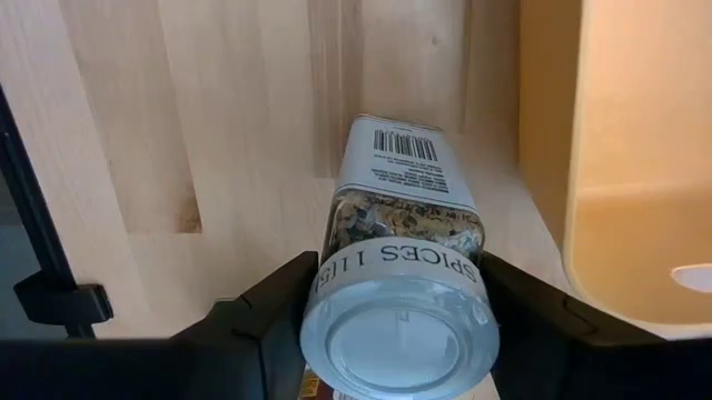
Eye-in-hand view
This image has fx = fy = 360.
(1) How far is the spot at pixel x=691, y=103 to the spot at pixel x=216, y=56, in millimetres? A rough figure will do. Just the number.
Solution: 216
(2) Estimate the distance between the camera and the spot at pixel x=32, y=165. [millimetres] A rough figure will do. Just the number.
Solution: 199
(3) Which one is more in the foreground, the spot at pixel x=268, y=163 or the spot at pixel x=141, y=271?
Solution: spot at pixel x=268, y=163
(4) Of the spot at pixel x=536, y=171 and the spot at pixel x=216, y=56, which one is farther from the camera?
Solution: spot at pixel x=216, y=56
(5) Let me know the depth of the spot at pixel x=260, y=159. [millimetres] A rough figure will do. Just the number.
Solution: 187
